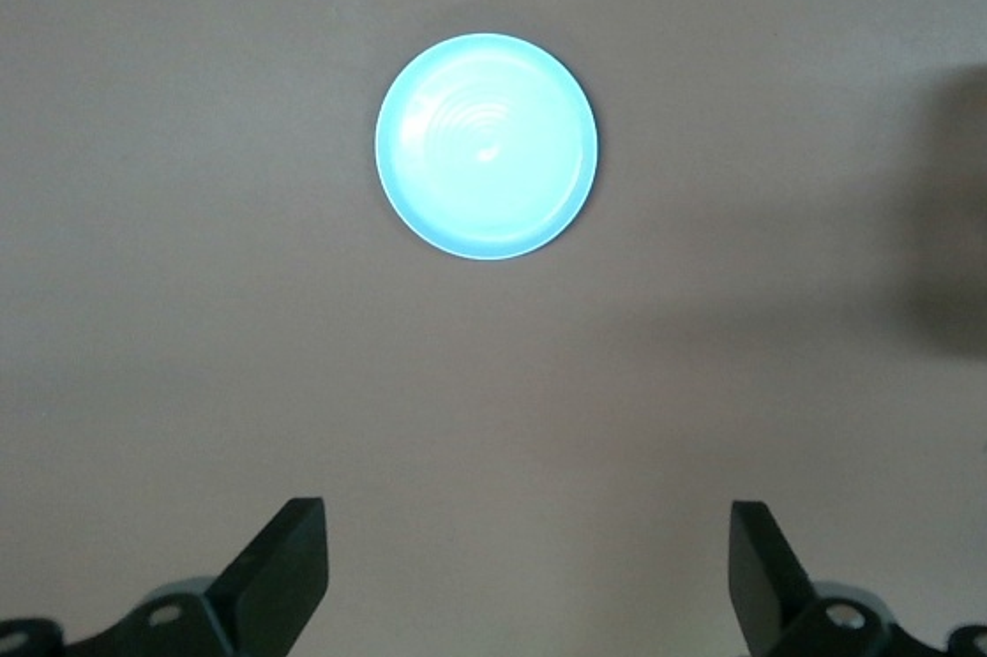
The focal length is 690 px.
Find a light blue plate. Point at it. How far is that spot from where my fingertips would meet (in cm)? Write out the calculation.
Where the fingertips would meet: pixel (527, 540), depth ≈ 16.4 cm
Light blue plate: pixel (484, 122), depth ≈ 58.0 cm
Ahead = object depth − fingertip depth = 58.0 − 16.4 = 41.6 cm
Right of the fingertips ≈ -6.3 cm
Down from the fingertips ≈ -19.6 cm
Straight-line distance = √(ahead² + right² + down²) = √(41.6² + (-6.3)² + (-19.6)²) = 46.4 cm
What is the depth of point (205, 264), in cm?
61.0
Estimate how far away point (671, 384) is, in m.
0.622
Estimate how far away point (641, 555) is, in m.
0.652
